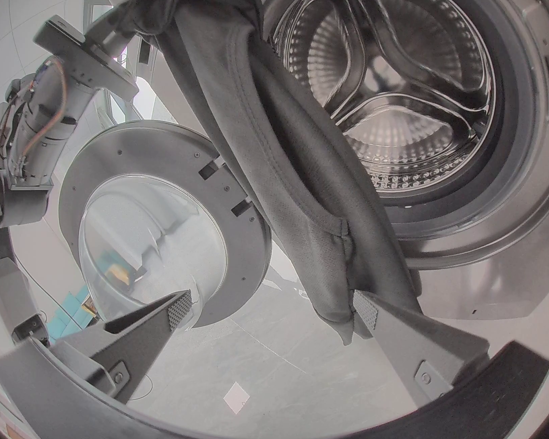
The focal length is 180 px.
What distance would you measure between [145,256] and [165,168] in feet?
0.546

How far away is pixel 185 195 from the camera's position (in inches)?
9.95

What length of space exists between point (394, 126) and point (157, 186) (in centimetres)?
52.4

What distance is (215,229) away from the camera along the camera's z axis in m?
0.284

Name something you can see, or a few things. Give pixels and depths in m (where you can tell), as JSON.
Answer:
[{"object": "steel drum", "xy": [389, 81], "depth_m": 0.265}, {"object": "round washer door", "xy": [166, 216]}, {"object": "cloth", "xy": [295, 167]}]

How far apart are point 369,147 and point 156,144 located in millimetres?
491

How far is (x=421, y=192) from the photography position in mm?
209

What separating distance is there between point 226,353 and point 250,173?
70.3 cm

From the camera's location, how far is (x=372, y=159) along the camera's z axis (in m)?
0.429

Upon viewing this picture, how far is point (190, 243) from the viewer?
0.898 feet

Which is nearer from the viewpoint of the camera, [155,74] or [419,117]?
[155,74]

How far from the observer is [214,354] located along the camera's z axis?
0.571 meters

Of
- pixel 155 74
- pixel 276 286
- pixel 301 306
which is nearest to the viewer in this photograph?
pixel 155 74

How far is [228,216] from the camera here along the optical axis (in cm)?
28.0

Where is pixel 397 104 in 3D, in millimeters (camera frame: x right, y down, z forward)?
(282, -252, 296)

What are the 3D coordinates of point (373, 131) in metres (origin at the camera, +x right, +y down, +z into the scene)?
(0.261, -0.223, 0.387)

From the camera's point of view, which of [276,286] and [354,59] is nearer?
[354,59]

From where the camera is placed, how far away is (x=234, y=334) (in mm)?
610
